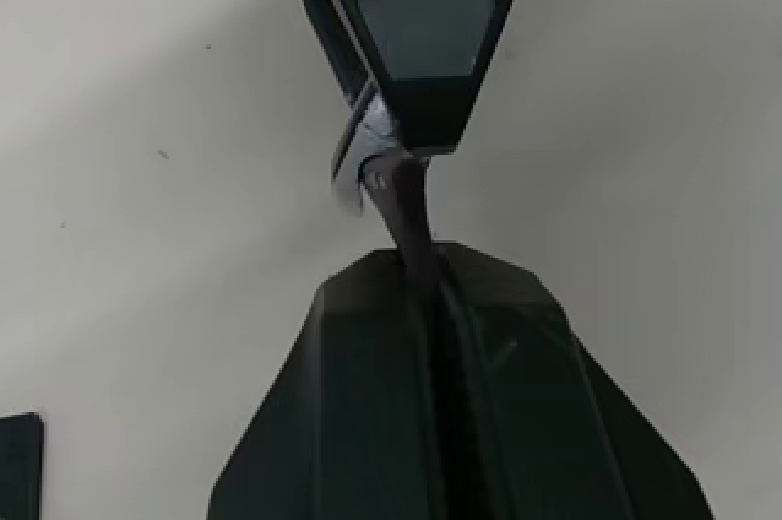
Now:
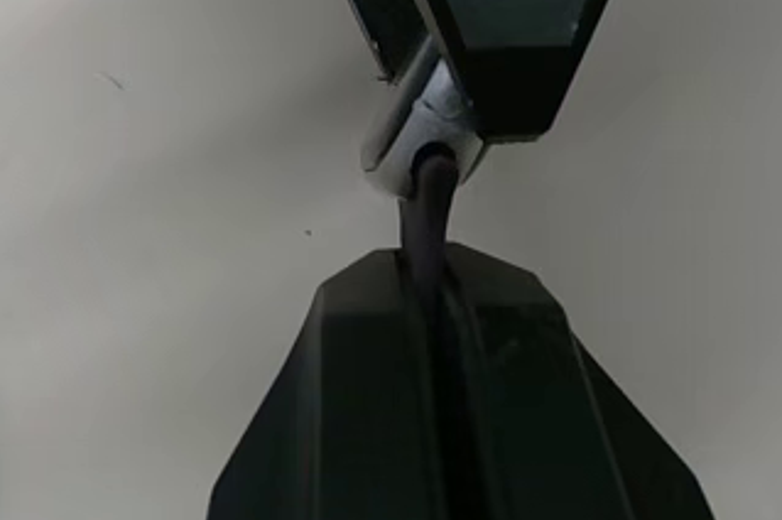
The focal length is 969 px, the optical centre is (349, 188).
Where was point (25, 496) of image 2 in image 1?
[82, 517]
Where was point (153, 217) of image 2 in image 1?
[193, 268]
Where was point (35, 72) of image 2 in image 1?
[90, 146]
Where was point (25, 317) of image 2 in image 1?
[82, 360]
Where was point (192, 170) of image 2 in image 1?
[226, 226]
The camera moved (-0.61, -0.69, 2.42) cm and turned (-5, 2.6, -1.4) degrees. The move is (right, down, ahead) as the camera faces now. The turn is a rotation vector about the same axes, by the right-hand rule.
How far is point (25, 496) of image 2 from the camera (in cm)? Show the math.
Same point in image 1: (82, 517)
Lens distortion: small
With the camera's turn undone = (82, 517) rotated by (5, -2.6, 1.4) degrees = (35, 422)
Parallax in y = 422 - 496 = -74 px
Pixels from centre = 422 - 188 = 234 px
Depth = (focal length * move down - pixels from centre * move ahead) / parallax = (969 * (-0.69) - 234 * 2.42) / (-74) = (-668.61 - 566.28) / (-74) = -1234.89 / (-74) = 16.7 cm
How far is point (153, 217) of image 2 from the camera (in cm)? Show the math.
Same point in image 1: (193, 268)
Lens distortion: small
With the camera's turn undone = (193, 268) rotated by (5, -2.6, 1.4) degrees = (147, 179)
Parallax in y = 179 - 217 = -38 px
Pixels from centre = 179 - 188 = -9 px
Depth = (focal length * move down - pixels from centre * move ahead) / parallax = (969 * (-0.69) - (-9) * 2.42) / (-38) = (-668.61 - (-21.78)) / (-38) = -646.83 / (-38) = 17.0 cm
